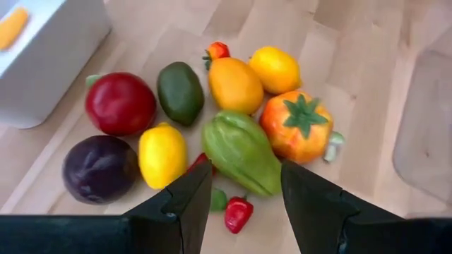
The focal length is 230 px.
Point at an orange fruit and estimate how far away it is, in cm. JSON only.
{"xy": [234, 84], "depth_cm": 24.8}
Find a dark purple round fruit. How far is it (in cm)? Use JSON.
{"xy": [99, 169], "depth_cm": 21.0}
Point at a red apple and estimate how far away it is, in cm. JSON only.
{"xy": [121, 104], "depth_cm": 22.6}
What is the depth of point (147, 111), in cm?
24.5
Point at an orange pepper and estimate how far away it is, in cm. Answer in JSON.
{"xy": [296, 126], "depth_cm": 23.1}
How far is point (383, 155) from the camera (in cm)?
30.0
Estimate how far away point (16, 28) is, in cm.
28.5
